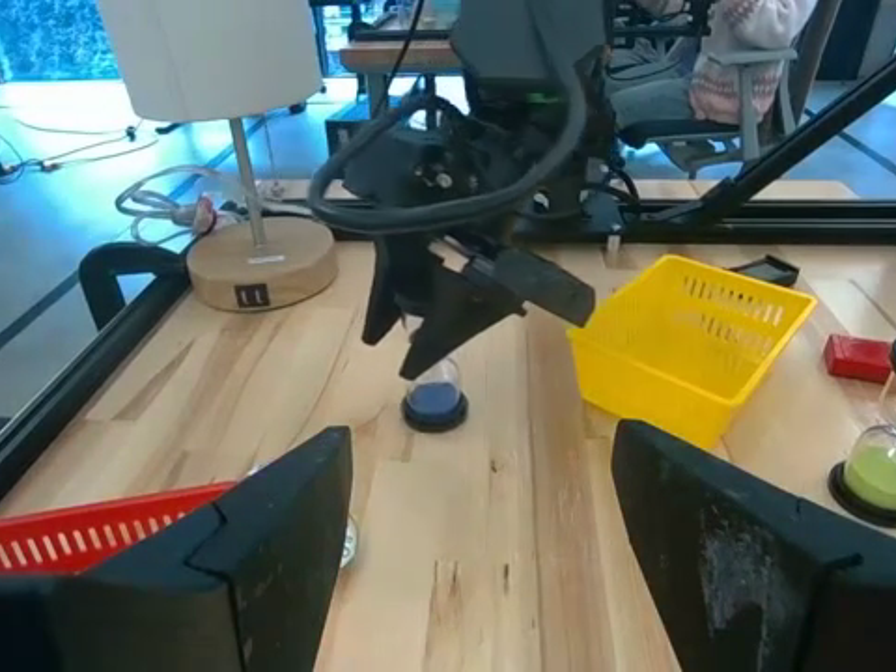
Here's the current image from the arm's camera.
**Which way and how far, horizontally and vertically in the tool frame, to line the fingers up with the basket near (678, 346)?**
Right 18.0 centimeters / down 11.0 centimeters.

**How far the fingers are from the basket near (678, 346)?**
Roughly 40.9 centimeters.

